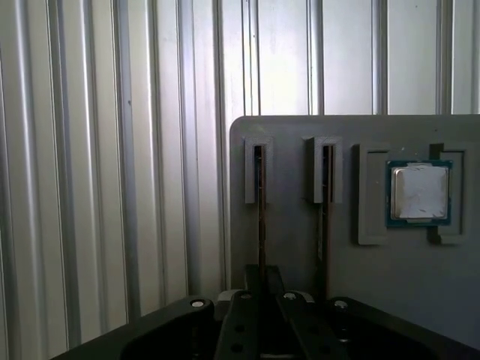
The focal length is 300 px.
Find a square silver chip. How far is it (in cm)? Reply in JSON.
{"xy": [418, 195], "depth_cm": 16.3}
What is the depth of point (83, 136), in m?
0.18
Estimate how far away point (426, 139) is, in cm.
17.3
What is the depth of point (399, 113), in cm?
17.8
